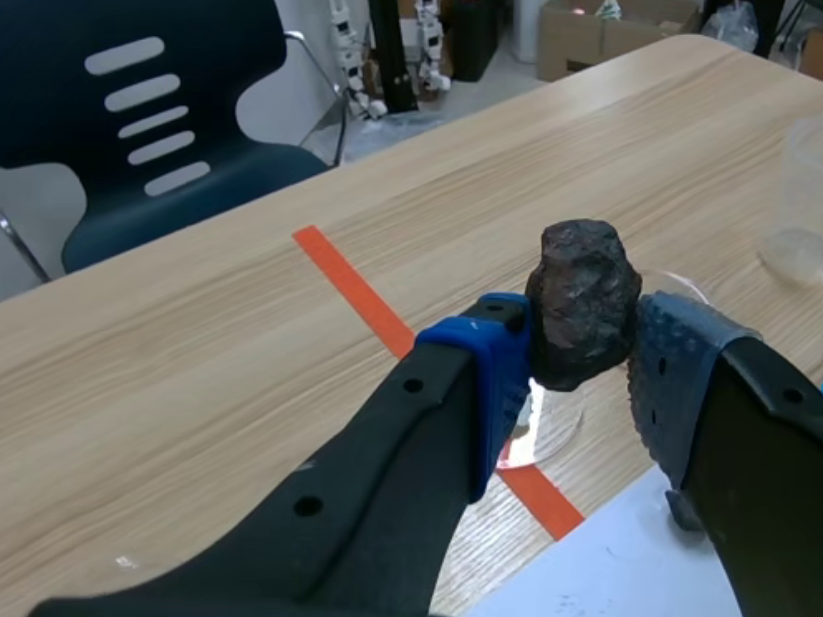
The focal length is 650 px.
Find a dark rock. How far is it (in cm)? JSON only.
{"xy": [582, 288], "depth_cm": 13.9}
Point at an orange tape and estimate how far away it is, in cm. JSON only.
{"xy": [548, 506], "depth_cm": 34.3}
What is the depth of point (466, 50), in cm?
222.3
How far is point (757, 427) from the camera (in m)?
0.100
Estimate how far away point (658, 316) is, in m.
0.134
